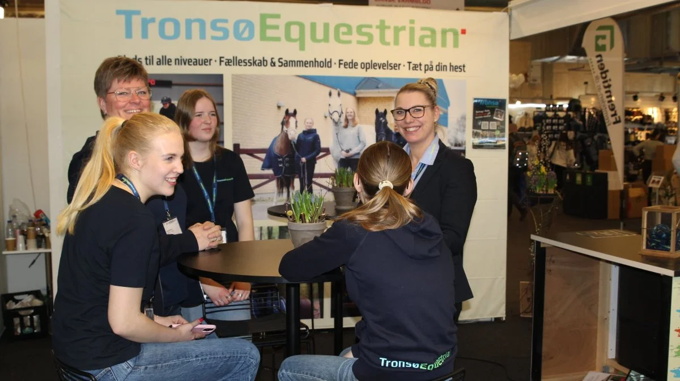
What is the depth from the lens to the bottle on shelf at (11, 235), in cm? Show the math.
Edge pixels: (10, 220), (10, 251)
Real size parallel to the image plane ≈ 23.4 cm
Size in pixels = 251 − 220 = 31 px
Focal length ≈ 580 px
Depth = focal length × real size ÷ size in pixels = 580 × 23.4 ÷ 31 = 437.8 cm
